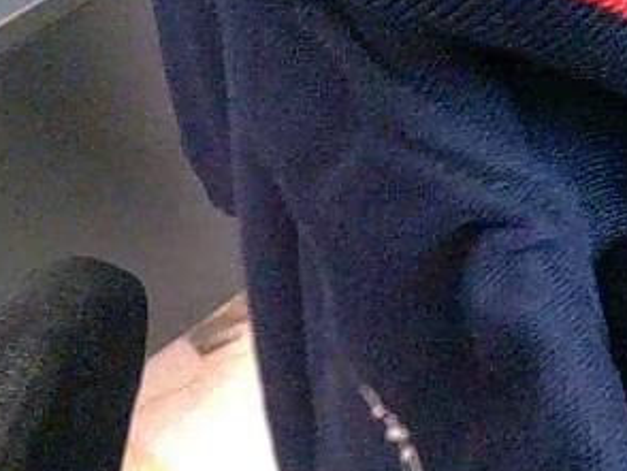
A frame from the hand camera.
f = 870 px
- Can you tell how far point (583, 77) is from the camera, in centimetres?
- ~7.6 cm.
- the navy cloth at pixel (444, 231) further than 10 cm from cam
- No.
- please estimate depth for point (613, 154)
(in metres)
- ~0.084 m.
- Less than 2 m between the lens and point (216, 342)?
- Yes.
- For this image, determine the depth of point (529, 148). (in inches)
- ~3.1 in.
